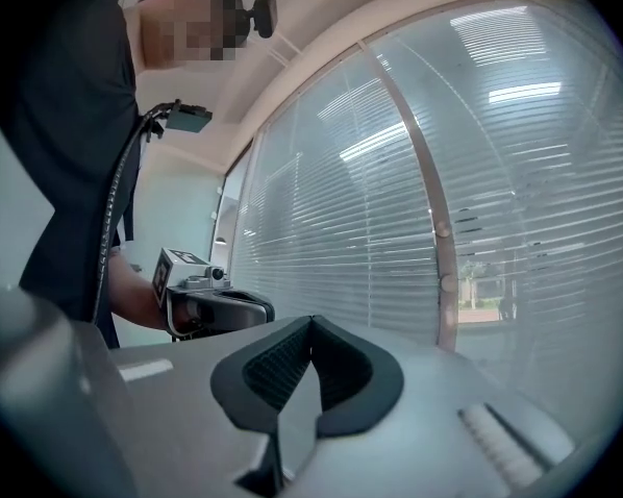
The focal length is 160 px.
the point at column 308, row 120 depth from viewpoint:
68 cm.
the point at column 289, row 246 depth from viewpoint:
61 cm.
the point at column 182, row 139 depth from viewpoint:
160 cm.
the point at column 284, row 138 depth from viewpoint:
83 cm.
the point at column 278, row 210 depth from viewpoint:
71 cm.
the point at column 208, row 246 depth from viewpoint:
169 cm.
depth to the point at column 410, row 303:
28 cm.
